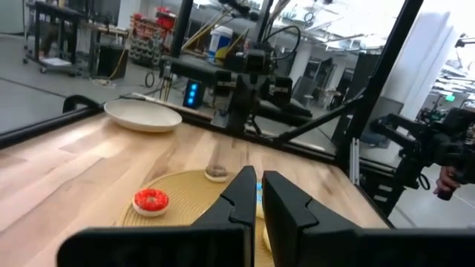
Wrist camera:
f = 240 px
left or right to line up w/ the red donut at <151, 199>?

Left for the red donut at <151, 199>.

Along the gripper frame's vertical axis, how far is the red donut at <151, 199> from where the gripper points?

The gripper should go 0.143 meters down.

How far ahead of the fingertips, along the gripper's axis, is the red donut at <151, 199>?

0.189 meters or so.

